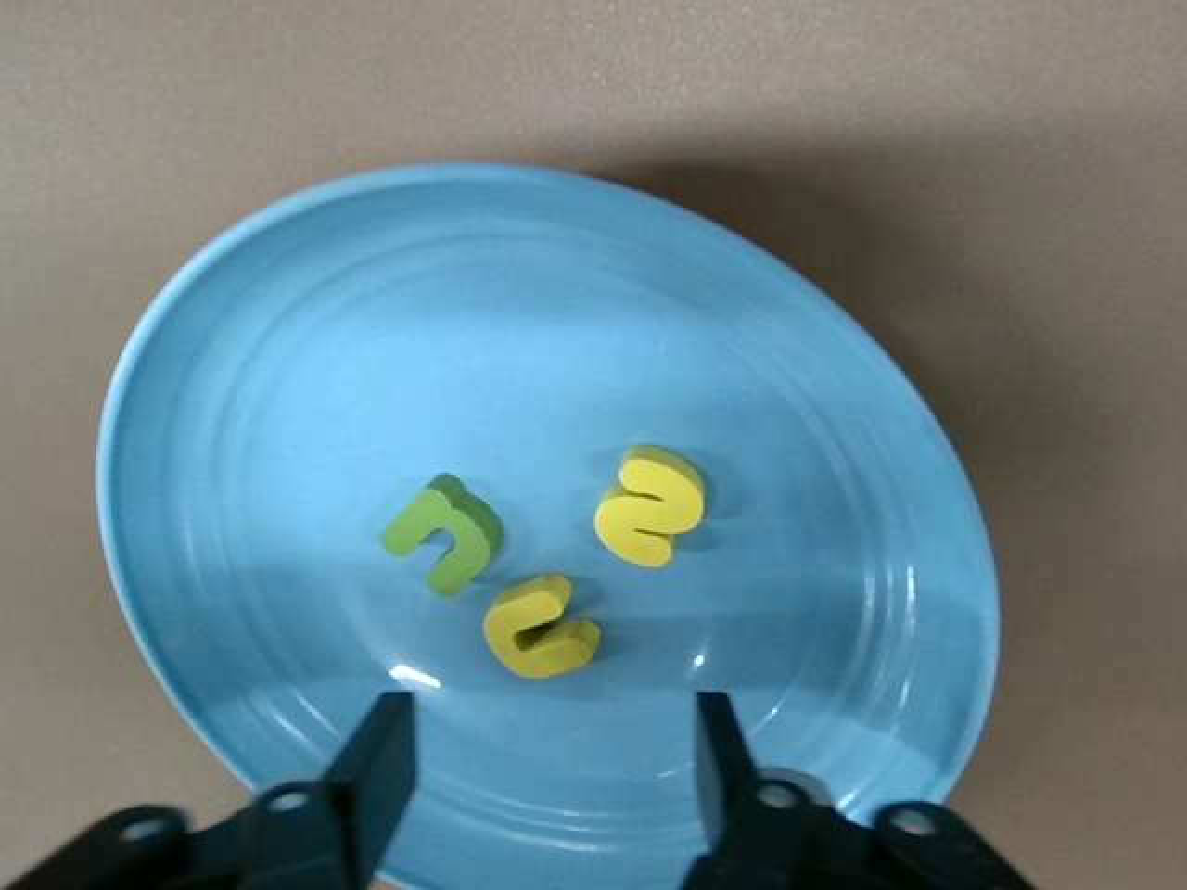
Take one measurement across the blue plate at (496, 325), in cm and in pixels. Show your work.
Actual span ≈ 18.5 cm
Edge pixels: (102, 527), (982, 527)
Span in pixels = 982 − 102 = 880 px
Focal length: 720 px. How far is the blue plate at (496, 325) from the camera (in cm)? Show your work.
Depth = focal length × actual span / span in pixels = 720 × 18.5 / 880 = 15.1 cm
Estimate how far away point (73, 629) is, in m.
0.22
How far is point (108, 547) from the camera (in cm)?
16.5
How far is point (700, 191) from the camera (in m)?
0.13
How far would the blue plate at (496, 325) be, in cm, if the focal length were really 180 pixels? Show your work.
Depth = focal length × actual span / span in pixels = 180 × 18.5 / 880 = 3.8 cm
